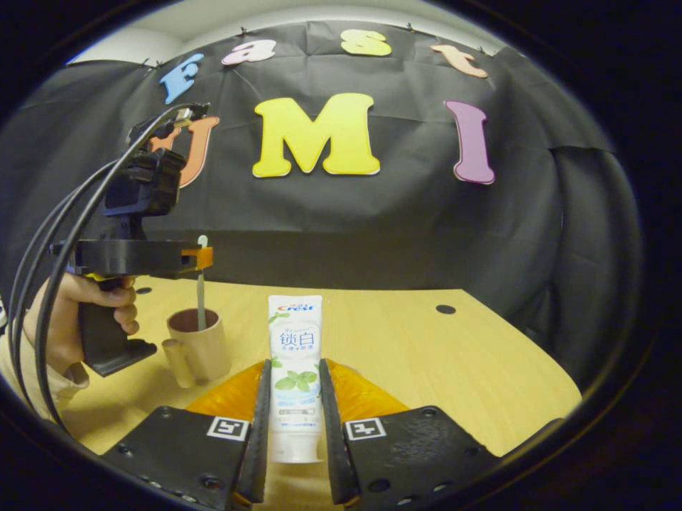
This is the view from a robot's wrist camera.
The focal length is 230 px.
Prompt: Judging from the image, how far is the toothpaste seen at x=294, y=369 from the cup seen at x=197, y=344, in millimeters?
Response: About 191 mm

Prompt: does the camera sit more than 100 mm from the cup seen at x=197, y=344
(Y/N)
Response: Y

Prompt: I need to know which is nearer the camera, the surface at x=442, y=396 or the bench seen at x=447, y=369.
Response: The surface at x=442, y=396

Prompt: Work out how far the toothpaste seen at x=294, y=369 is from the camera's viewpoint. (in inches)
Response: About 4.4 in

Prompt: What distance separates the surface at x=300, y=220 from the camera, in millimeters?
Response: About 599 mm

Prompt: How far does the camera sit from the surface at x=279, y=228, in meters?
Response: About 0.601 m

